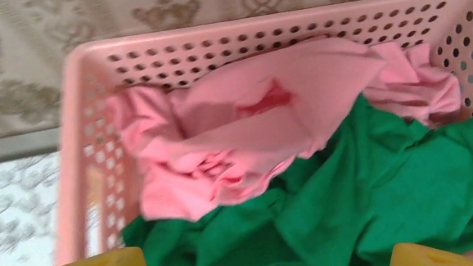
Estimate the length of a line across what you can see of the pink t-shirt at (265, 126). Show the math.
Physical span ≈ 28.7 cm
Endpoints: (136, 161), (454, 76)
Span in the image = √((454 - 136)² + (161 - 76)²) = 329 px
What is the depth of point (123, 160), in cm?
27.1
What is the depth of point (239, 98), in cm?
24.8
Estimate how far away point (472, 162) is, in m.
0.248
